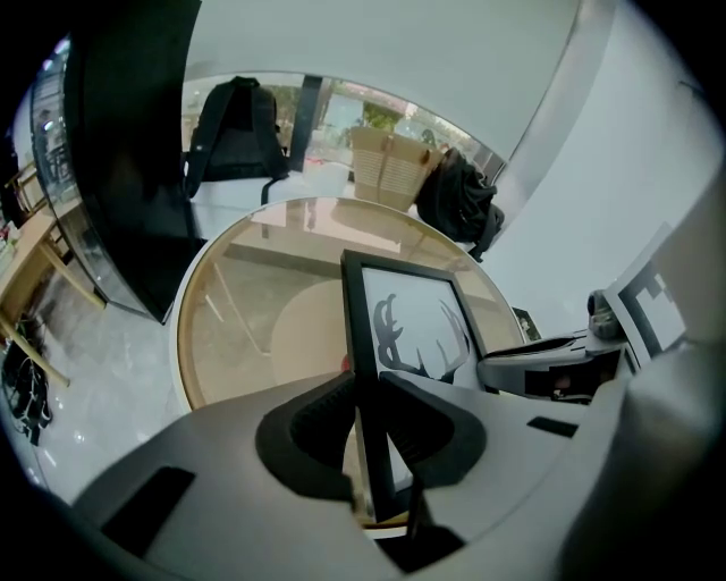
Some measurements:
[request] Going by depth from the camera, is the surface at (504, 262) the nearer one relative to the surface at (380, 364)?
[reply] No.
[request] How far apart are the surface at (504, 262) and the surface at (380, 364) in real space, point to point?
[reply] Roughly 924 millimetres.
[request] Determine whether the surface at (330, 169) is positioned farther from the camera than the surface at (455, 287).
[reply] Yes.
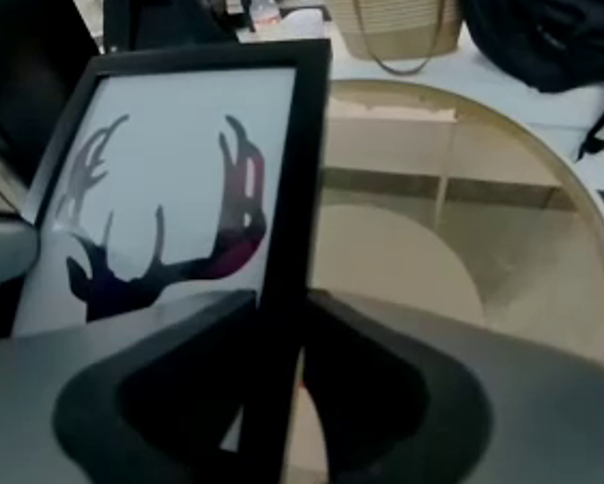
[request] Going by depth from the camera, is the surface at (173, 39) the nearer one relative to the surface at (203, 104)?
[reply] No.
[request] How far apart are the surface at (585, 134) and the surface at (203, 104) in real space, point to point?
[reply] Roughly 692 millimetres.
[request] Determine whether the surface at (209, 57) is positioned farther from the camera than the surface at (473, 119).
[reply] No.
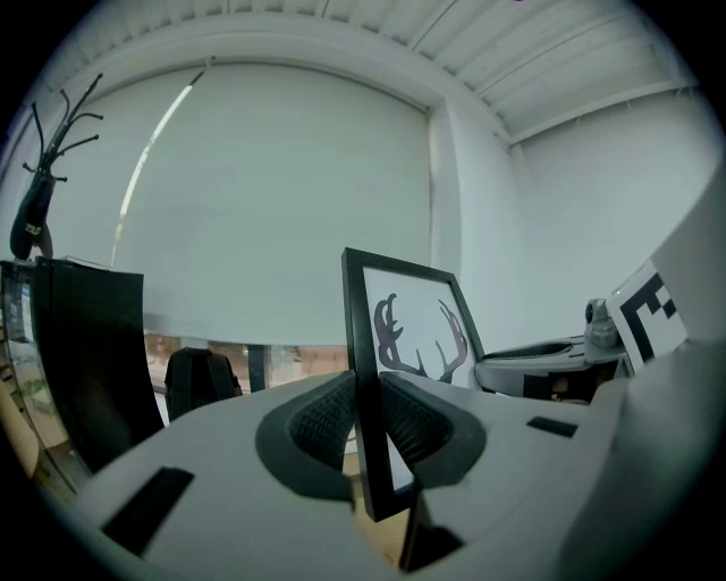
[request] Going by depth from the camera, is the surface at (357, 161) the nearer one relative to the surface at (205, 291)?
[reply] No.
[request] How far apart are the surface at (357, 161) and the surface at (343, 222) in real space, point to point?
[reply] Roughly 375 millimetres.
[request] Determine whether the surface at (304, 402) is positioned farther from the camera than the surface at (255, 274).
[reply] No.
